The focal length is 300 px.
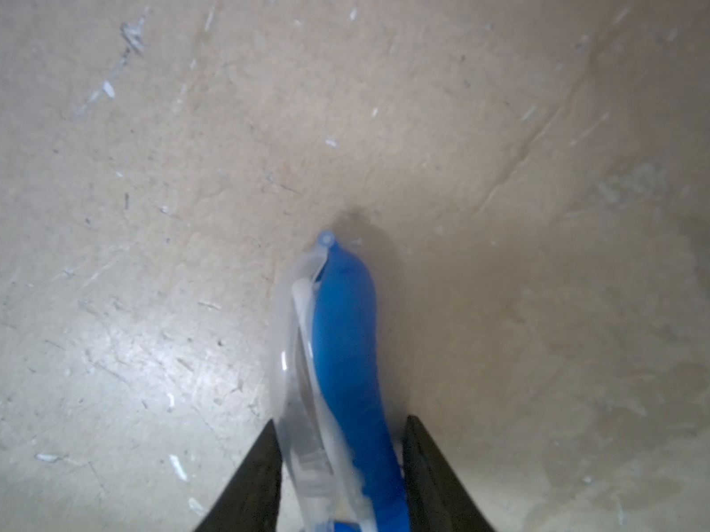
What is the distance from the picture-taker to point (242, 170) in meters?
0.083

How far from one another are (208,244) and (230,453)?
0.065 metres

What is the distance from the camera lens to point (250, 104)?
0.262 ft

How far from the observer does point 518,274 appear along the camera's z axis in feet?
0.300

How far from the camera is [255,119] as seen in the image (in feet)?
0.265

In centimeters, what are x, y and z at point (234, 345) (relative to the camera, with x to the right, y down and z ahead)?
(-3.8, 2.3, 9.1)

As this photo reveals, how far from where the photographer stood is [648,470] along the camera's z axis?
0.105 metres

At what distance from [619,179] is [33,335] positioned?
179 mm

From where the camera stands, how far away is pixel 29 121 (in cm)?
7.8

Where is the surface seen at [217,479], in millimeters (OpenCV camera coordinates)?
(-47, 67, 99)

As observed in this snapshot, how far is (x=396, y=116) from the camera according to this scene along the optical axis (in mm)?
82

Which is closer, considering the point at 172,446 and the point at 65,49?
the point at 65,49

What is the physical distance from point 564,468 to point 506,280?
65mm

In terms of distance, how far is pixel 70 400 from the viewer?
0.092 metres

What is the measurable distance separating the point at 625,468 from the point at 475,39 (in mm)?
135

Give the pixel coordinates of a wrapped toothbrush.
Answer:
[345, 345]
